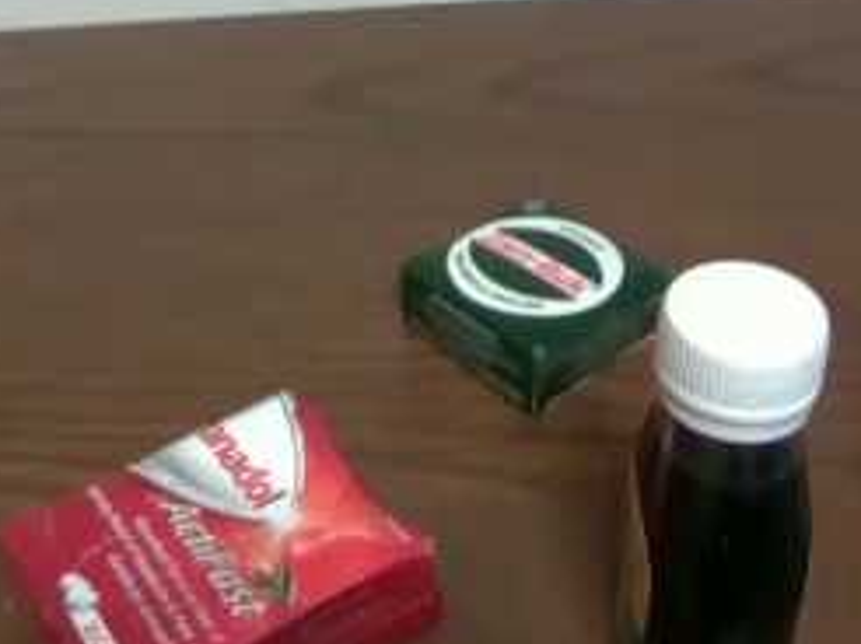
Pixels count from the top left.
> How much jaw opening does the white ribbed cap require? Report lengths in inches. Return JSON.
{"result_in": 1.1}
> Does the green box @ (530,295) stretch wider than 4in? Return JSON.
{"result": false}
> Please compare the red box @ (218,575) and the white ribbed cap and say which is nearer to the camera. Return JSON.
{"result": "white ribbed cap"}
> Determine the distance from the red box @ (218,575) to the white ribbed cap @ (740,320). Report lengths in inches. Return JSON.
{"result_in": 5.2}
